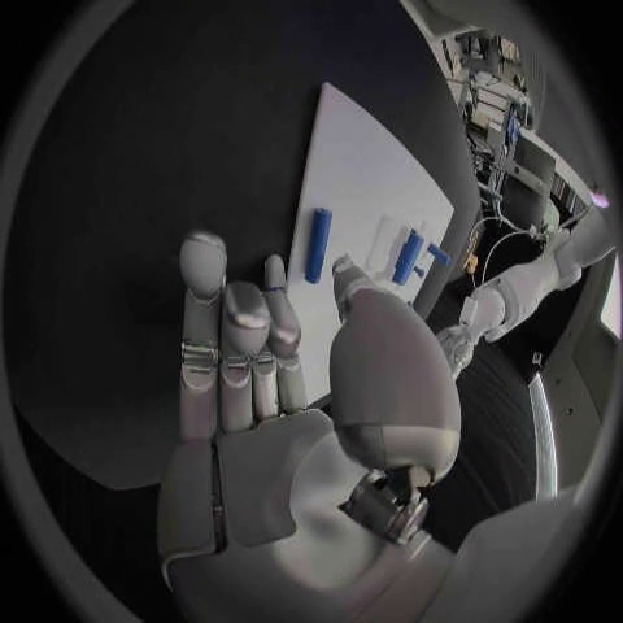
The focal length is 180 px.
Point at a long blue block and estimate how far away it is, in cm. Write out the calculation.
Position in the image: (409, 255)
Edges: (397, 284), (417, 233)
Apparent size = √((417 - 397)² + (284 - 233)²) = 55 px
Real size ≈ 6.0 cm
Distance = focal length · real size / apparent size = 180 · 6.0 / 55 = 19.6 cm
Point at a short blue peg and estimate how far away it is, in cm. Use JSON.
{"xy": [317, 245], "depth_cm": 13.1}
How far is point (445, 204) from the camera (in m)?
0.249
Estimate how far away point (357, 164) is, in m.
0.124
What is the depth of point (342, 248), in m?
0.167
